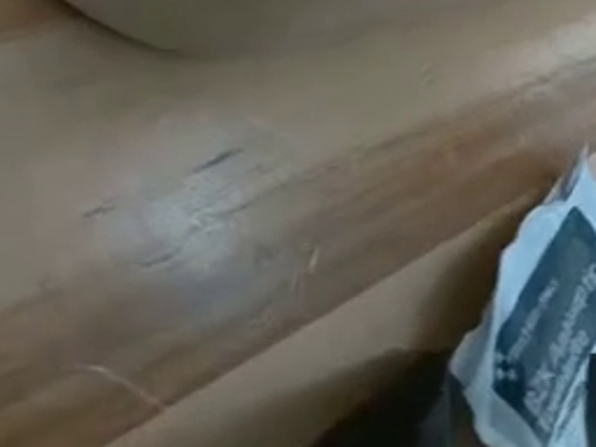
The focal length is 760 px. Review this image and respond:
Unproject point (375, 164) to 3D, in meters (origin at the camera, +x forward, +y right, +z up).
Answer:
(0.088, 0.009, 0.007)

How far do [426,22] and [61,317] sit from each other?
5.2 centimetres

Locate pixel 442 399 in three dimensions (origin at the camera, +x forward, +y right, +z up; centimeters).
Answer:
(8.8, 1.7, -2.1)

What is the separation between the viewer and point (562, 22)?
0.334 feet

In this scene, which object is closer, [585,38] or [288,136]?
[288,136]

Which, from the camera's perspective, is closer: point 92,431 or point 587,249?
point 92,431

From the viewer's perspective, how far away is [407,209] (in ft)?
0.297

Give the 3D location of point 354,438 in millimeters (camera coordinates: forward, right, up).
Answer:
(74, 6, -21)

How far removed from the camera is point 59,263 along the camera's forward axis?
76mm

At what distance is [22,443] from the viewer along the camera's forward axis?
0.071 metres

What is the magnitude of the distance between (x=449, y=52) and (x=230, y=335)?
4.3 cm

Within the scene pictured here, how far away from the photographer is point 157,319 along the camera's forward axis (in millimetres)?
80

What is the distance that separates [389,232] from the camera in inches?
3.51

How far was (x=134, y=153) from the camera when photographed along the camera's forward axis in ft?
0.262

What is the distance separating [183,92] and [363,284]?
0.029 metres

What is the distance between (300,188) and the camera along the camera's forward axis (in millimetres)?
84

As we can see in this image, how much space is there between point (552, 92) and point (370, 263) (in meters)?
0.038

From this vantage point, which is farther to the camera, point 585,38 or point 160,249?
point 585,38

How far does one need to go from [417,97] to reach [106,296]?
4.1 centimetres

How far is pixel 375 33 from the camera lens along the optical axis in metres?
0.087
